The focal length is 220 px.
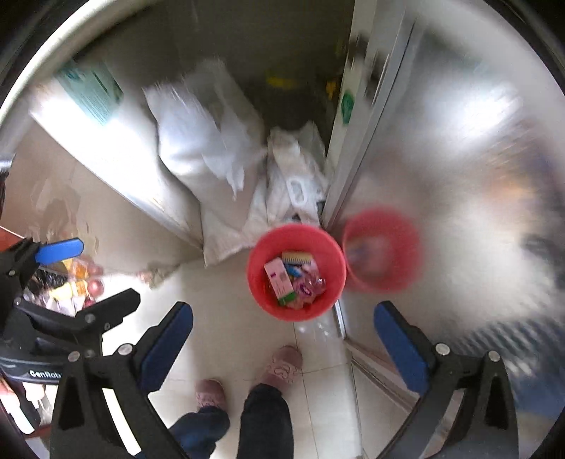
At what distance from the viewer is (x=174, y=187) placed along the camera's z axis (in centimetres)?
40.3

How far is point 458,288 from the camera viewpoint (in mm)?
124

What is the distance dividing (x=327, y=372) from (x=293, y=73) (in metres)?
0.82

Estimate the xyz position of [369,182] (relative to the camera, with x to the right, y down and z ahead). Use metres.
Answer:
(0.112, -0.075, 0.257)

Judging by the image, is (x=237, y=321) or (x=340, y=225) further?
(x=237, y=321)

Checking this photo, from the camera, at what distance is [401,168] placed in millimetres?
176

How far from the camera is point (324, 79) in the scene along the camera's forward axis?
0.31 metres

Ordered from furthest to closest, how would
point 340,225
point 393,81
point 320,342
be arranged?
1. point 320,342
2. point 340,225
3. point 393,81

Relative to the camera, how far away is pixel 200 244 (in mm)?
556

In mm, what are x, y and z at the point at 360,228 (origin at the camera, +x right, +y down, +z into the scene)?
(126, -19, 333)

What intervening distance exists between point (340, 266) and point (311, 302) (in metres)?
0.17

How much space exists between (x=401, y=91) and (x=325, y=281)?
49.3 cm

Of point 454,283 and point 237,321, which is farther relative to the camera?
point 237,321

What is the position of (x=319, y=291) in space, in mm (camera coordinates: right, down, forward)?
(98, 140, 565)

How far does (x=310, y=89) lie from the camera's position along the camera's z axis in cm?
33.7

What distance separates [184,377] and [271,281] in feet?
1.84

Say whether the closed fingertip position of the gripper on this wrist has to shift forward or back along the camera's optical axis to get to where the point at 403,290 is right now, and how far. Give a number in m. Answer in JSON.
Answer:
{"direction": "forward", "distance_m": 0.100}

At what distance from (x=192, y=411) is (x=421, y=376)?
37.21 inches

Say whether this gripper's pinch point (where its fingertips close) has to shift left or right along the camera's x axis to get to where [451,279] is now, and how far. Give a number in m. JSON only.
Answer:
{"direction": "right", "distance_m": 0.136}

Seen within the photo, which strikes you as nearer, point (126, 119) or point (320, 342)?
point (126, 119)

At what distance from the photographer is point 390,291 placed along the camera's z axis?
0.27 metres

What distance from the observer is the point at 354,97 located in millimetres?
231

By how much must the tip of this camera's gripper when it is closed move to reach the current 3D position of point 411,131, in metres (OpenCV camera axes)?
(0.105, -0.127, 0.008)

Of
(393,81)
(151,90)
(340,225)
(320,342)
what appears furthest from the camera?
(320,342)

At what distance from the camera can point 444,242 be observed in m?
0.14

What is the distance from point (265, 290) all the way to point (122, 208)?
0.37 meters

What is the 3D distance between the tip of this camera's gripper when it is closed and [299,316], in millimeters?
351
